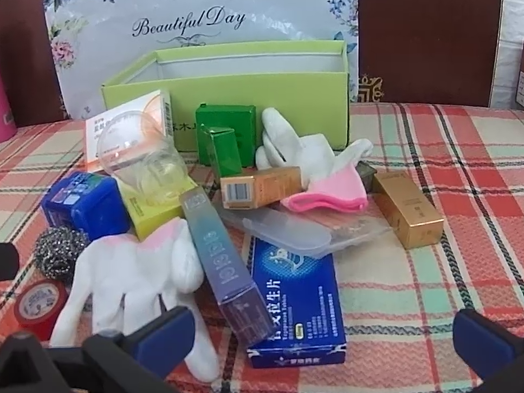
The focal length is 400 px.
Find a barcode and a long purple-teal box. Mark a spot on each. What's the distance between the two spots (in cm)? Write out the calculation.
Barcode: pixel (238, 192), depth ≈ 29.4 cm
Long purple-teal box: pixel (240, 302), depth ≈ 19.9 cm
Offset in the image plane ≈ 6.4 cm
Depth offset = 29.4 - 19.9 = 9.5 cm
Distance = sqrt(offset in the image plane^2 + depth offset^2) = sqrt(6.4^2 + 9.5^2) = 11.5 cm
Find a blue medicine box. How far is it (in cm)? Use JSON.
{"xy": [298, 288], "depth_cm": 25.4}
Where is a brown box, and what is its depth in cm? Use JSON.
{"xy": [418, 224], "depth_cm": 30.0}
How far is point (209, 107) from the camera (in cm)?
39.1
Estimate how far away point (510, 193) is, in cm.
37.4
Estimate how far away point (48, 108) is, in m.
0.563
